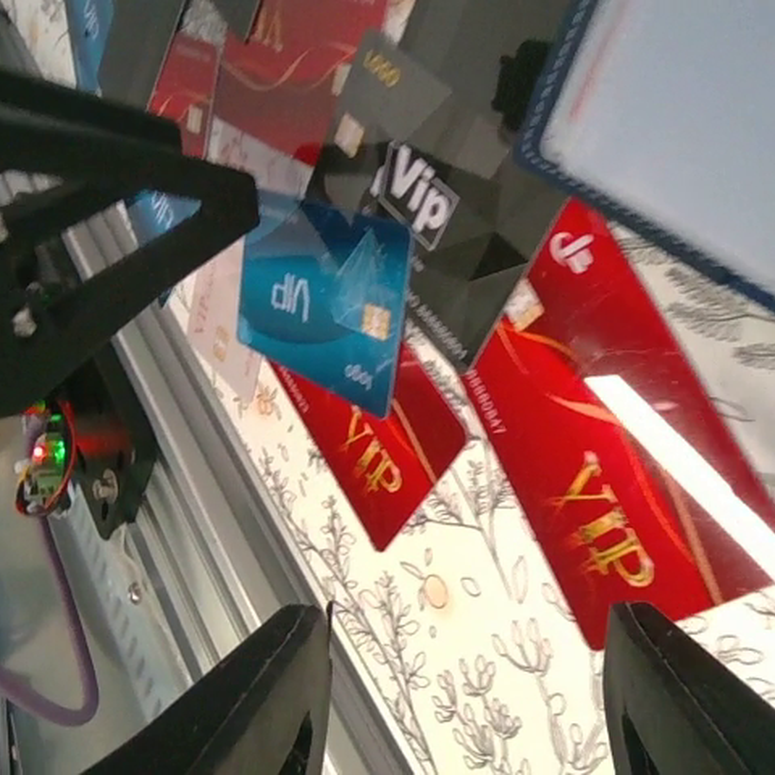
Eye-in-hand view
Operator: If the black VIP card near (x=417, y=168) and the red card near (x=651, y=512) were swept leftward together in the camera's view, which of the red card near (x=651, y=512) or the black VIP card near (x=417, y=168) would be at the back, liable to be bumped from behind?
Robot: The red card.
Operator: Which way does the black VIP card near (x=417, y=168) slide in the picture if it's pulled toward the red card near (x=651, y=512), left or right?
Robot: Right.
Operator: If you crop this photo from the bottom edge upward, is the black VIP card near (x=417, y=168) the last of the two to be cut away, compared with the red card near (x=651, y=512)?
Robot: Yes.
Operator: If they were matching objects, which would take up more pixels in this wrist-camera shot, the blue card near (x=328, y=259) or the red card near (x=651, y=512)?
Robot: The red card.
